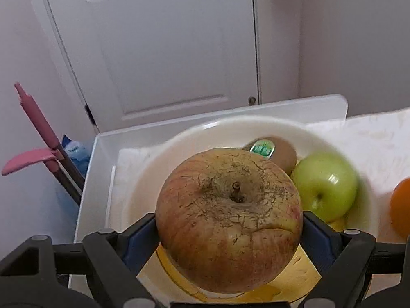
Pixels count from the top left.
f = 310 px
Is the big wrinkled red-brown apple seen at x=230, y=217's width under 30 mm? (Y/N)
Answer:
N
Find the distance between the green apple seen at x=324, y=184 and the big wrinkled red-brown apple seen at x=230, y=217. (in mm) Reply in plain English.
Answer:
Around 120 mm.
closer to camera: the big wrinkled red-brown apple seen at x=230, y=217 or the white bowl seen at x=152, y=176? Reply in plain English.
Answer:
The big wrinkled red-brown apple sits closer.
